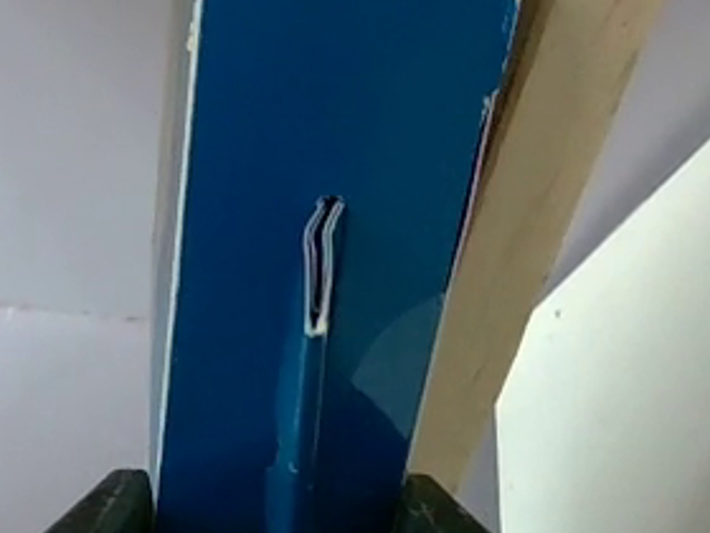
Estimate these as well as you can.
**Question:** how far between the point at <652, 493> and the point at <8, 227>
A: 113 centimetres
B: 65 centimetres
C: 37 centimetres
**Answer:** C

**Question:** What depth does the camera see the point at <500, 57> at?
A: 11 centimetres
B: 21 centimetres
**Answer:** A

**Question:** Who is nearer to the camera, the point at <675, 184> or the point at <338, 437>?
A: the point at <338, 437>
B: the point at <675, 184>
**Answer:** A

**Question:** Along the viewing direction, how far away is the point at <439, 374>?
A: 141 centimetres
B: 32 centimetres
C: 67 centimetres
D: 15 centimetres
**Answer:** D

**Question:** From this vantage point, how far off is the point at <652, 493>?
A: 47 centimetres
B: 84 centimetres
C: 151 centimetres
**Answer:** A

